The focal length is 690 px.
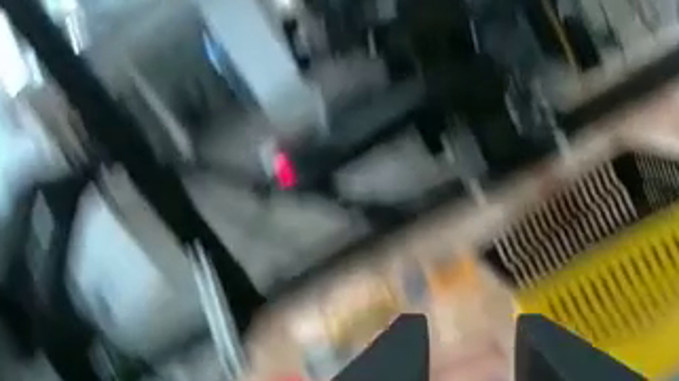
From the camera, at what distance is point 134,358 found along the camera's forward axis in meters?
0.936

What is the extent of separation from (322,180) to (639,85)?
561 millimetres

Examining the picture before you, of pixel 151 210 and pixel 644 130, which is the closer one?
pixel 644 130

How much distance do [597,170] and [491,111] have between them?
0.793 ft

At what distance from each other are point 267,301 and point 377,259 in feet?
0.508

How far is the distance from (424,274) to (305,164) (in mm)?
518

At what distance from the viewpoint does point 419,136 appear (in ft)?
3.850

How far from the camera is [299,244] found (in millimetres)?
932

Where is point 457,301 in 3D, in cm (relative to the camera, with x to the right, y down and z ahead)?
(10.4, 9.7, 59.0)

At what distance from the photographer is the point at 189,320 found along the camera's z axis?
956 mm

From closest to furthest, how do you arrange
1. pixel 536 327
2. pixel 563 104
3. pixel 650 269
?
pixel 536 327
pixel 650 269
pixel 563 104

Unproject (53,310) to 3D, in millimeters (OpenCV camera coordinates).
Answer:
(-356, 151, 893)

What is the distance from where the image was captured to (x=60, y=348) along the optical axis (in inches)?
35.04

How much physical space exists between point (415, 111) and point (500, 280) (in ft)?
2.172

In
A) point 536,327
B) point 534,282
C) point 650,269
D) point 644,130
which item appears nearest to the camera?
point 536,327

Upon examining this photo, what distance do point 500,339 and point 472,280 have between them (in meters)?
0.111

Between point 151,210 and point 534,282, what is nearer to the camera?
point 534,282

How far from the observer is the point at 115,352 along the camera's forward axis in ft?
3.056

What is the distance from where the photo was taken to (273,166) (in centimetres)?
120.3

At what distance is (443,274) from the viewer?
658mm

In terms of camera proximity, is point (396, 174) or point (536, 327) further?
point (396, 174)

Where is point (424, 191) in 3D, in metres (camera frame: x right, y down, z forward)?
(0.103, 0.002, 0.819)

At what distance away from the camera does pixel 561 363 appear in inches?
3.22
